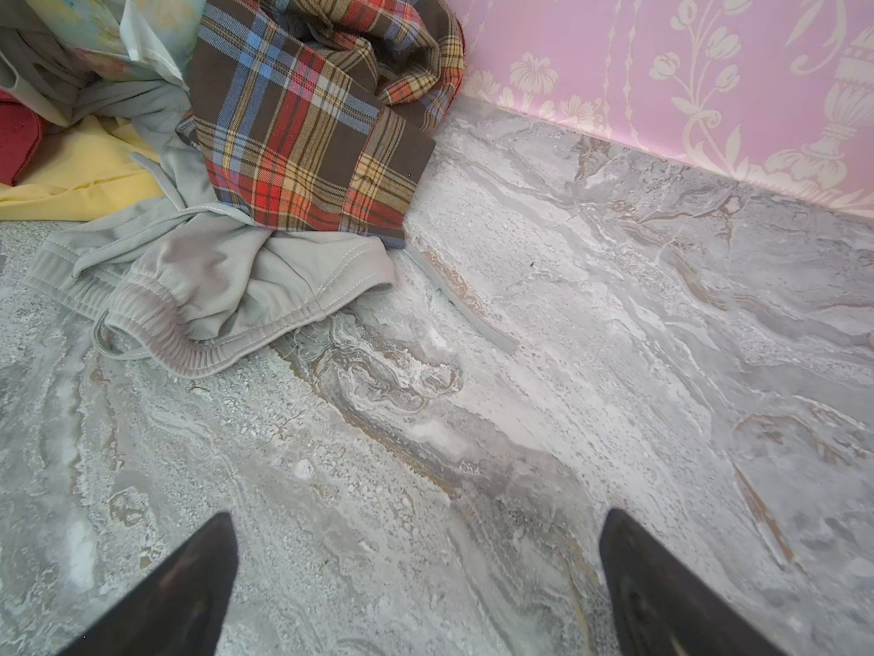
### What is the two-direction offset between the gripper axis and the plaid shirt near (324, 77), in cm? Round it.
left by 6 cm, up by 10 cm

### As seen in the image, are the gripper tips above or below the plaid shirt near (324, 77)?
below

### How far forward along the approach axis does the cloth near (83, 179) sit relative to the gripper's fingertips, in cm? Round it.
roughly 27 cm

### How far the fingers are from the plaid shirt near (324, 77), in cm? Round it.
roughly 29 cm

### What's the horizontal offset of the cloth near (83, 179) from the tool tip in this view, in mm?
left by 268 mm

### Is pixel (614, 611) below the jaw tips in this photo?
yes

